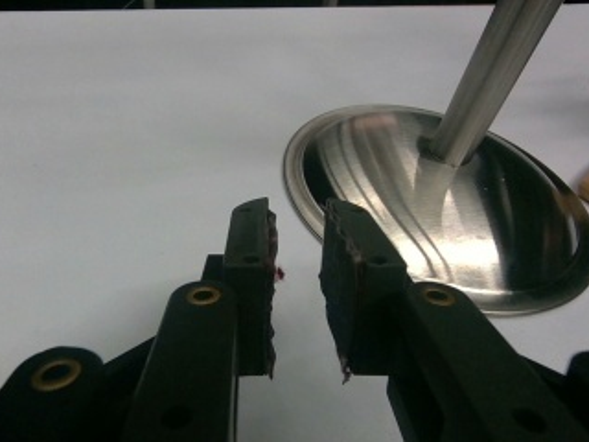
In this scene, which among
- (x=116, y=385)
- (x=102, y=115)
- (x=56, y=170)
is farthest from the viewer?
(x=102, y=115)

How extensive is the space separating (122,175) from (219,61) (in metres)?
0.133

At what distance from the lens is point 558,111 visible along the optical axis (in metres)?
0.289

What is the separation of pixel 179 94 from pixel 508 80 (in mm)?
168

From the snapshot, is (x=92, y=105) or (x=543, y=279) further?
(x=92, y=105)

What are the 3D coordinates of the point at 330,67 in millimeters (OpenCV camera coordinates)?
(25, -110, 289)

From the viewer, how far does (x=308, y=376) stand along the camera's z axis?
0.125m

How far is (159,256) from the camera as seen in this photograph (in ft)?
0.483

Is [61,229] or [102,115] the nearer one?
[61,229]

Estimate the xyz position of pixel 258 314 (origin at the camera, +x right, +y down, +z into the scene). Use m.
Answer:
(-0.007, 0.018, 0.077)

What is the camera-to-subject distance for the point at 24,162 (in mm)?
172

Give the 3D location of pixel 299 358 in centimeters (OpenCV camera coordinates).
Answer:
(0.1, 4.4, 12.9)

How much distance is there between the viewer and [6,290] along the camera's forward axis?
4.99 inches

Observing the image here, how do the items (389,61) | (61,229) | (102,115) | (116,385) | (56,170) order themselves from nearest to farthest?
(116,385) → (61,229) → (56,170) → (102,115) → (389,61)

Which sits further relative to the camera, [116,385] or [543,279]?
[543,279]

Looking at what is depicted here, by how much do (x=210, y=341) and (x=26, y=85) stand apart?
23.2 cm

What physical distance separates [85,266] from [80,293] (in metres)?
0.012

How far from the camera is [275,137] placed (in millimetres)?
216

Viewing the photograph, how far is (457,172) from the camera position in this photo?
0.663 feet

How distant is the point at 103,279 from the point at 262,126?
12.2 cm

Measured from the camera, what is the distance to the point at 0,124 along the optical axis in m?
0.188

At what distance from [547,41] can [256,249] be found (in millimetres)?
434

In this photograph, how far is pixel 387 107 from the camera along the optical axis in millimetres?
248
